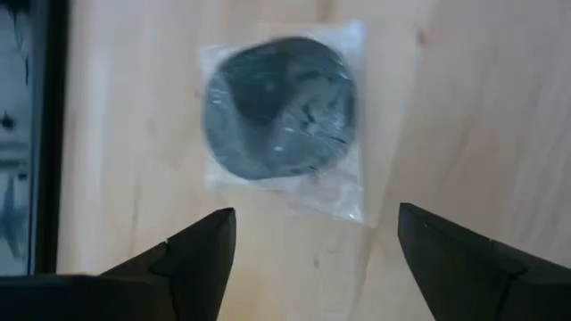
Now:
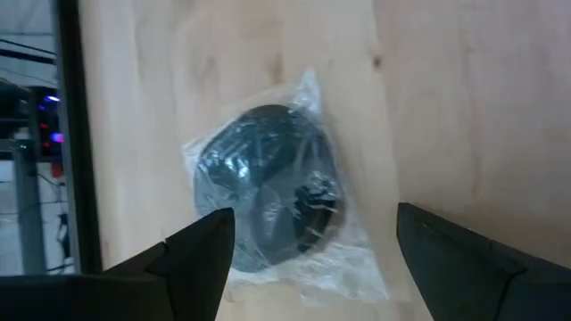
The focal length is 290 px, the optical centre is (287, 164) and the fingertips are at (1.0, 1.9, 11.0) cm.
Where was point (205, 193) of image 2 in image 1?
[217, 104]
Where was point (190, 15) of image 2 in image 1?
out of view
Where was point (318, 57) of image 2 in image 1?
[370, 14]
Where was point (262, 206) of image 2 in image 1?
[275, 127]
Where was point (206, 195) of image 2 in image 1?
[218, 106]
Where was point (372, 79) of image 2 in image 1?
[411, 50]
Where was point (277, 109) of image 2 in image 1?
[314, 45]
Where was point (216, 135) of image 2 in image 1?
[244, 49]
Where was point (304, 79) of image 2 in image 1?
[350, 28]
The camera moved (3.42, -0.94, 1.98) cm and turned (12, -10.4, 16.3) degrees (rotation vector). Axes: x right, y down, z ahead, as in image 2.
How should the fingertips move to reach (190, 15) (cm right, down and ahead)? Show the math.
Match in image 1: out of view, so can't triangulate
Depth by eye ≈ 18.0 cm
Right of the camera = (x - centre x) · depth / focal length = (190 - 287) · 18.0 / 290 = -6.0 cm
Down from the camera = (y - centre y) · depth / focal length = (15 - 164) · 18.0 / 290 = -9.2 cm
From the fingertips = (right, down, depth) - fingertips = (-6.0, -9.2, 18.0) - (1.0, 1.9, 11.0) = (-7.0, -11.1, 7.0) cm
Would closing now pinch that exact spot? no
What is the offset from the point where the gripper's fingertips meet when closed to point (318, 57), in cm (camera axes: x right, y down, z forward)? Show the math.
Match in image 1: (370, 14)
Lens distortion: small
Corrected for the turn = (370, 14) rotated by (-12, 10.4, -16.3) degrees = (383, 55)
Parallax in x = 383 - 318 = 65 px
Pixels from centre = 383 - 287 = 96 px
Depth = (focal length · move right - pixels from centre · move ahead) / parallax = (290 · 3.42 - 96 · 1.98) / 65 = (991.8 - 190.08) / 65 = 801.72 / 65 = 12.3 cm
Right of the camera = (x - centre x) · depth / focal length = (318 - 287) · 12.3 / 290 = 1.3 cm
Down from the camera = (y - centre y) · depth / focal length = (57 - 164) · 12.3 / 290 = -4.5 cm
From the fingertips = (right, down, depth) - fingertips = (1.3, -4.5, 12.3) - (1.0, 1.9, 11.0) = (0.3, -6.4, 1.3) cm
Would closing now pinch that exact spot? no
